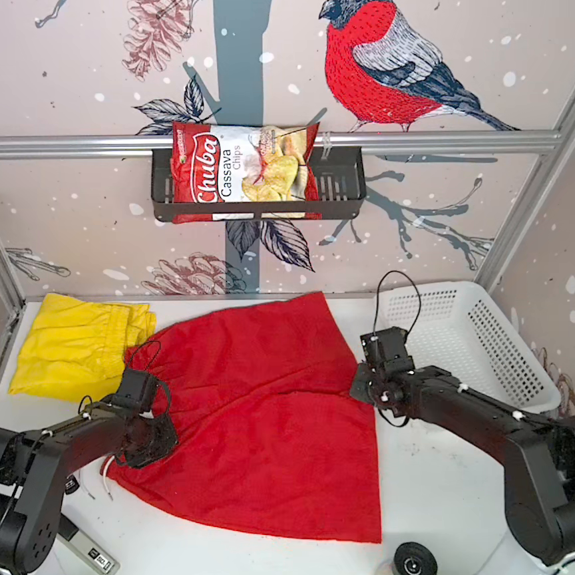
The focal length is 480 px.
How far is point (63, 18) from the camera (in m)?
0.83
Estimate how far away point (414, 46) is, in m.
0.87
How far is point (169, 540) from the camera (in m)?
0.85
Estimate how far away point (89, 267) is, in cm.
123.1
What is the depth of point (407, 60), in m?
0.89
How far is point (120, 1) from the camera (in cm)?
81.0
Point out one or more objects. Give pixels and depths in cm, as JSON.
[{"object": "jar with black lid", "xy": [411, 567], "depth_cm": 71.3}, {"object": "grey white remote device", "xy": [83, 547], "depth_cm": 80.5}, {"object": "red cassava chips bag", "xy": [223, 171], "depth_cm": 91.4}]
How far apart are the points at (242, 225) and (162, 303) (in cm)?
29.4
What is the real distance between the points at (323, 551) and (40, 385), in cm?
66.0
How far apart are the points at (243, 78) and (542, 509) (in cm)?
83.6
